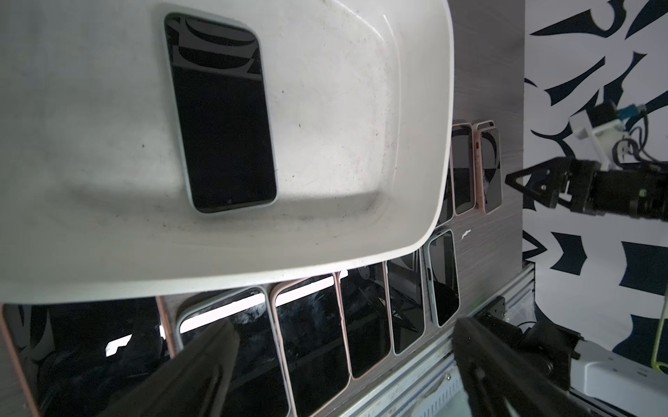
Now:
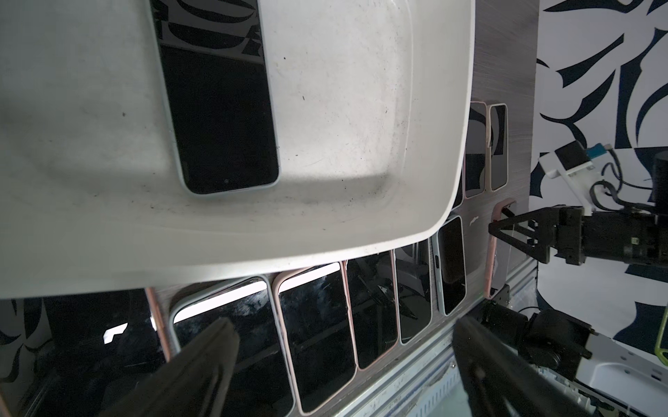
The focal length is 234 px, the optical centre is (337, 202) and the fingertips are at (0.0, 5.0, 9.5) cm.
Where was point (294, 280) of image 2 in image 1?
[291, 294]
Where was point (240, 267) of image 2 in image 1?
[241, 278]
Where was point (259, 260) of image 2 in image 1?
[258, 271]
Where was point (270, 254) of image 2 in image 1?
[268, 266]
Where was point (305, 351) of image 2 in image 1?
[301, 364]
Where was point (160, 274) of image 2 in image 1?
[170, 283]
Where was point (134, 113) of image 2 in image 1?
[151, 144]
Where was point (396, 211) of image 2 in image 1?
[386, 226]
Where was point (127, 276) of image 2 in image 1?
[141, 283]
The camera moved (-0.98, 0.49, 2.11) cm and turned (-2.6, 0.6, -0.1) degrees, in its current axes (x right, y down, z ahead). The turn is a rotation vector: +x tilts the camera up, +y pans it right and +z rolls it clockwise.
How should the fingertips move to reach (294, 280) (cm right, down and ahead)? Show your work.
Same point in image 1: (291, 294)
Lens distortion: small
Corrected for the turn = (291, 294) rotated by (2.6, -0.6, 0.1) degrees = (289, 282)
Parallax in x = 289 − 294 = -5 px, too small to triangulate
Depth ≈ 22.7 cm
Right of the camera ≈ -4.2 cm
Down from the camera ≈ 7.1 cm
From the fingertips = (right, down, depth) − fingertips = (-4.2, 7.1, 22.7) − (0.0, 5.0, 9.5) = (-4.2, 2.1, 13.2) cm
Is that point where the fingertips would close? no
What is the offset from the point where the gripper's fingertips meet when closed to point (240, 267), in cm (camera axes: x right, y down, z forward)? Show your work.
Same point in image 1: (241, 278)
Lens distortion: small
Corrected for the turn = (241, 278) rotated by (2.6, -0.6, 0.1) degrees = (239, 267)
Parallax in x = 239 − 240 = -1 px, too small to triangulate
Depth ≈ 12.8 cm
Right of the camera ≈ -5.3 cm
Down from the camera ≈ 3.4 cm
From the fingertips = (right, down, depth) − fingertips = (-5.3, 3.4, 12.8) − (0.0, 5.0, 9.5) = (-5.3, -1.6, 3.3) cm
Is that point where the fingertips would close? no
